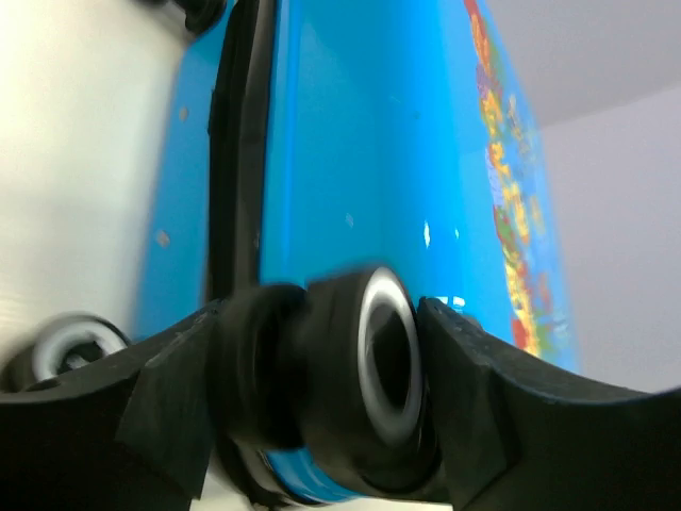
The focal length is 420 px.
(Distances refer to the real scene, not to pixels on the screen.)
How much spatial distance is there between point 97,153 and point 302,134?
0.559 feet

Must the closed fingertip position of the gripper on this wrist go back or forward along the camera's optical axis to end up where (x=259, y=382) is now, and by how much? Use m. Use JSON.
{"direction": "back", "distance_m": 0.035}

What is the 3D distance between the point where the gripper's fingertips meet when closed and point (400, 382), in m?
0.042

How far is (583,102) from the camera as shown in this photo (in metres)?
0.784

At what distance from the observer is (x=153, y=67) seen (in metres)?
0.332

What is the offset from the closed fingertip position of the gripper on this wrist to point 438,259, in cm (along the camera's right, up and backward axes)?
(4.5, 1.7, -1.9)

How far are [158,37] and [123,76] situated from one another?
55 millimetres

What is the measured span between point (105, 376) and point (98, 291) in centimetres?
22.5

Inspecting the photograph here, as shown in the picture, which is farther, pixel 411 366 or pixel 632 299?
pixel 632 299

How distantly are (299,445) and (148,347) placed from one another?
5.2 cm

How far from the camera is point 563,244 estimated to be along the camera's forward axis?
0.789 metres

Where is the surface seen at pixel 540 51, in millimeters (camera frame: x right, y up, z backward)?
(318, 340, -667)

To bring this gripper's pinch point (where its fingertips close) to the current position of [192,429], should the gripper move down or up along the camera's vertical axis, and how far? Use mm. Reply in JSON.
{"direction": "down", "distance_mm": 28}

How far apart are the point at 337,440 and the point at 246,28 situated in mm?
231

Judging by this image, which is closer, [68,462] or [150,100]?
[68,462]

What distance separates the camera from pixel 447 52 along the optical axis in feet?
0.662

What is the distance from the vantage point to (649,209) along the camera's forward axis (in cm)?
71.5

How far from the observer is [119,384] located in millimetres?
76

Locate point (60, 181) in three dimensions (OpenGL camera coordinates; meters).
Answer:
(-0.182, 0.051, -0.265)

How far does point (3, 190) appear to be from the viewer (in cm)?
24.0

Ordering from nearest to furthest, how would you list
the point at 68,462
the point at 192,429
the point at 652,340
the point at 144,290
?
the point at 68,462, the point at 192,429, the point at 144,290, the point at 652,340

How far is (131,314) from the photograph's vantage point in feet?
0.942

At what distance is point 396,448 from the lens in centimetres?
10.9

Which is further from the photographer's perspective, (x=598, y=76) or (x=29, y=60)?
(x=598, y=76)

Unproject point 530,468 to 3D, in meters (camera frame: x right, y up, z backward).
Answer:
(0.030, -0.033, -0.066)

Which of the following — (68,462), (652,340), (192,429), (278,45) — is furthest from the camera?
(652,340)

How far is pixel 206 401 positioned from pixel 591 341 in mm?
775
